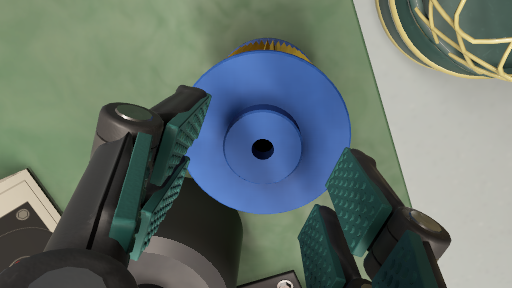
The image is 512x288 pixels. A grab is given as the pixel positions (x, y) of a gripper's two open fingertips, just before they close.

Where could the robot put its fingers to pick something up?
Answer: [[205, 138], [323, 146]]

